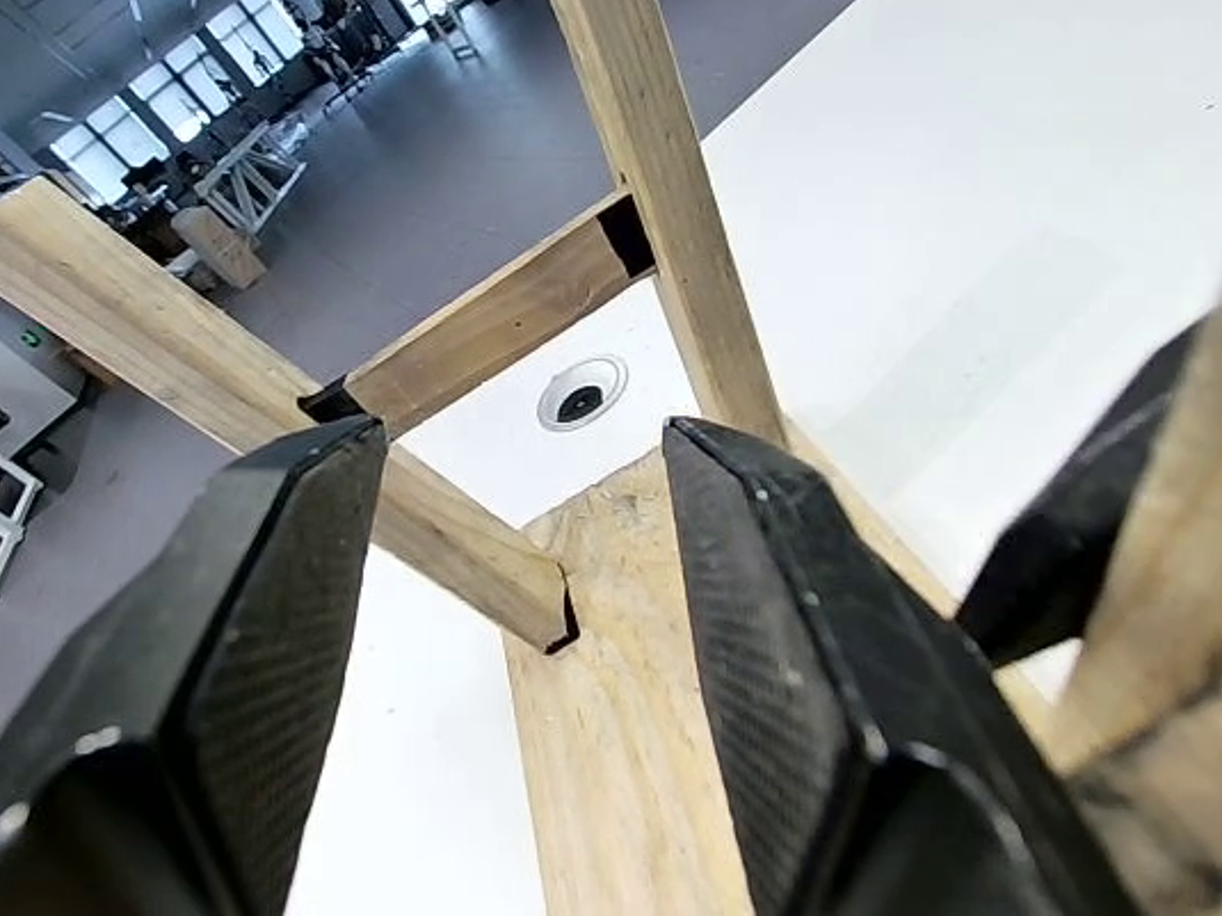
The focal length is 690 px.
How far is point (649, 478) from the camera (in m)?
0.273
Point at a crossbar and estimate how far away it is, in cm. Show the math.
Location: (496, 311)
Edge pixels: (484, 284), (530, 352)
Apparent size = √((530 − 484)² + (352 − 284)²) = 82 px
Real size ≈ 2.1 cm
Depth = focal length × real size ÷ apparent size = 690 × 2.1 ÷ 82 = 17.7 cm
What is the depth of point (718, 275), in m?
0.162
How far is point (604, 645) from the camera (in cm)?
23.2
